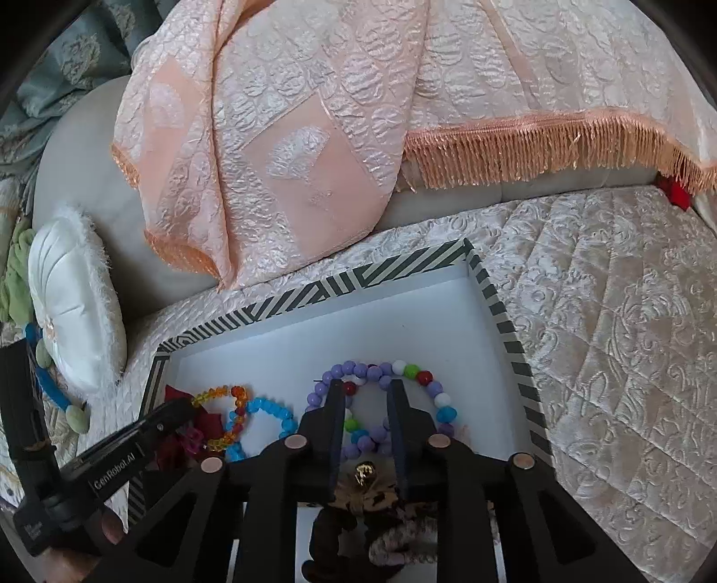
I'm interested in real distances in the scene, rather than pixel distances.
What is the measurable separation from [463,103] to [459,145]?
36 mm

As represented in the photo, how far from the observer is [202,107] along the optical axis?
17.5cm

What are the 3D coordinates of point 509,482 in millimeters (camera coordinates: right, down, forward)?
(42, 46, 60)

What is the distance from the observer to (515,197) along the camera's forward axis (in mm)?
223

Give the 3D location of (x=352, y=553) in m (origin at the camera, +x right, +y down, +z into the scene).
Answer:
(-0.004, 0.115, 0.100)

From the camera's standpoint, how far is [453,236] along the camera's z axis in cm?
22.9

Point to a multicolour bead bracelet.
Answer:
(429,384)

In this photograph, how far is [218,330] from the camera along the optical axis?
24.1 cm

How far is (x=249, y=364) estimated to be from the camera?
0.755 feet

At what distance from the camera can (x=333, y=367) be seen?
18.6 cm

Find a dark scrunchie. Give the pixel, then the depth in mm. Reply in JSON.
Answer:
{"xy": [341, 538], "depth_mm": 107}

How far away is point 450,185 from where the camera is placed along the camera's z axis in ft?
0.695

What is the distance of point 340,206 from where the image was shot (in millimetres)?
227

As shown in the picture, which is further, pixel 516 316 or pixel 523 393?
pixel 516 316

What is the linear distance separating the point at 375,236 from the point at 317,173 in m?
0.087

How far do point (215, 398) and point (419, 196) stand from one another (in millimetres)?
261

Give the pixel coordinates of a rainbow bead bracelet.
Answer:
(223, 391)

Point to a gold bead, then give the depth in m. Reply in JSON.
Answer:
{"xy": [365, 476], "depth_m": 0.134}

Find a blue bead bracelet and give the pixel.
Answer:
(269, 411)

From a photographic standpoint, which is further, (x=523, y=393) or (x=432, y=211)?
(x=432, y=211)

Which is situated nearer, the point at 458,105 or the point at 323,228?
the point at 458,105

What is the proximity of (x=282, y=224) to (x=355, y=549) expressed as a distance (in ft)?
0.888

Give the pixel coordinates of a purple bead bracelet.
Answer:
[354,372]
